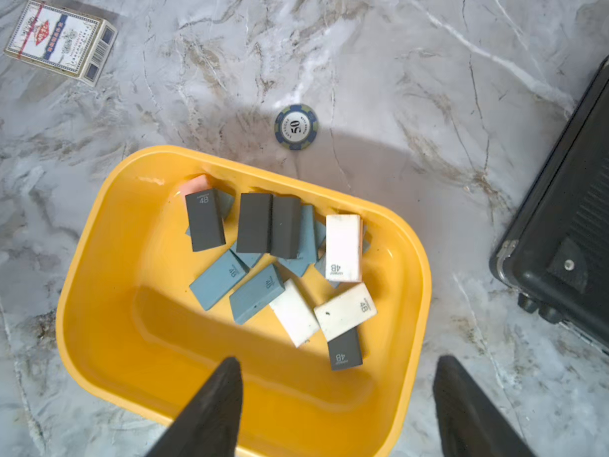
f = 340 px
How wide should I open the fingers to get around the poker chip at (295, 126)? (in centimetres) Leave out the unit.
4.0
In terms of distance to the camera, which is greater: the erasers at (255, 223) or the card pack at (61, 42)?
card pack
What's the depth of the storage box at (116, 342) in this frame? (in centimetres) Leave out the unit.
25.9
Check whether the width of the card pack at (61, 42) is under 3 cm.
No
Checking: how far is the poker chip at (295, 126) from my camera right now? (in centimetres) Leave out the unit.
30.6
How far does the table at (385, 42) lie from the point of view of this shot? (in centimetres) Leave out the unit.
31.4
